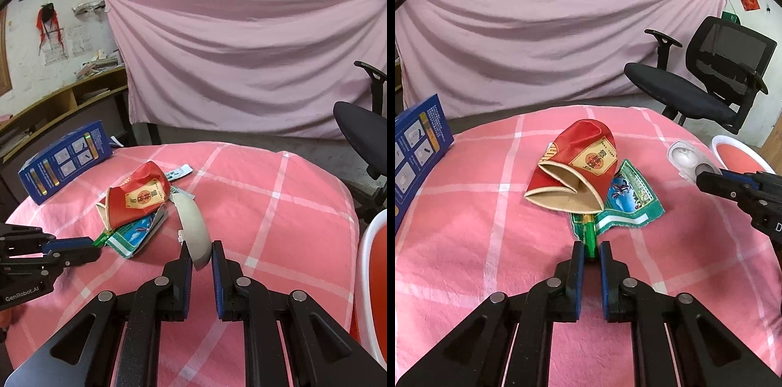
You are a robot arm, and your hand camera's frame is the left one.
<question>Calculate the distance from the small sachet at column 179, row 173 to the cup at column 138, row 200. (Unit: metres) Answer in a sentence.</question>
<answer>As the crow flies, the small sachet at column 179, row 173 to the cup at column 138, row 200 is 0.081 metres.</answer>
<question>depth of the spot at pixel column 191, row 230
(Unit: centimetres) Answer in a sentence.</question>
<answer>The camera sees the spot at pixel column 191, row 230 at a depth of 11.0 centimetres.</answer>
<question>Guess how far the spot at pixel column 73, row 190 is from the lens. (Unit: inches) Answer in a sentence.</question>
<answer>Measured from the camera, the spot at pixel column 73, row 190 is 10.2 inches away.</answer>
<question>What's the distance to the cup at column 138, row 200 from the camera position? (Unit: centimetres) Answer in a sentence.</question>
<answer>The distance between the lens and the cup at column 138, row 200 is 19.6 centimetres.</answer>
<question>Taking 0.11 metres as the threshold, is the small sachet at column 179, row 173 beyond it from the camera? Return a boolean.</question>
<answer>True</answer>
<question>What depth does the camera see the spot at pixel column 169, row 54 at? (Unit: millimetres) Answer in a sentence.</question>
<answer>The camera sees the spot at pixel column 169, row 54 at a depth of 796 millimetres.</answer>
